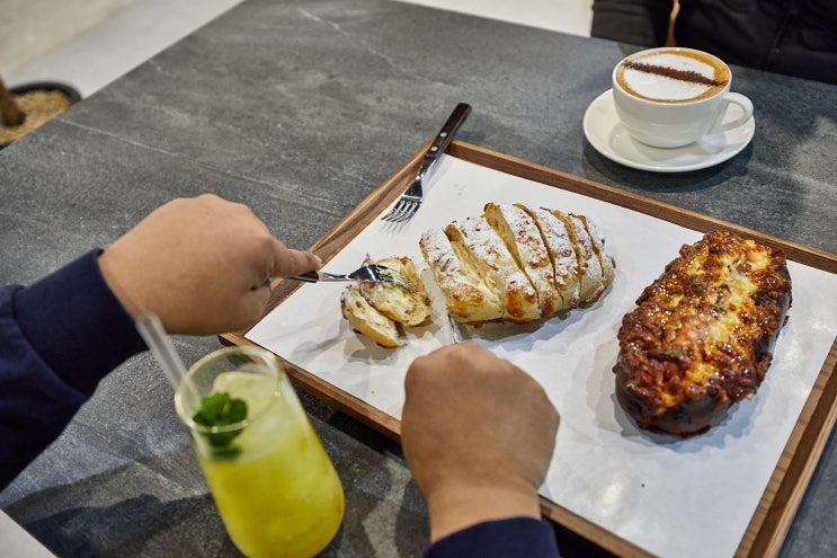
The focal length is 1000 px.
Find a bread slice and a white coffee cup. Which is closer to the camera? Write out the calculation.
Bread slice: pixel (526, 251), depth ≈ 80.8 cm
White coffee cup: pixel (675, 96), depth ≈ 92.4 cm
Comparison: 80.8 < 92.4
Closer to the camera: bread slice
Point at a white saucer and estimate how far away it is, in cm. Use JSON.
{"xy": [660, 157], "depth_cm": 96.3}
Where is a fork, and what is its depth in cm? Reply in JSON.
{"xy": [359, 275], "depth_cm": 83.3}
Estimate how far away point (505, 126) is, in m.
1.066
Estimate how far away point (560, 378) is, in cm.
77.3
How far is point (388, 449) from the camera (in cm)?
75.9
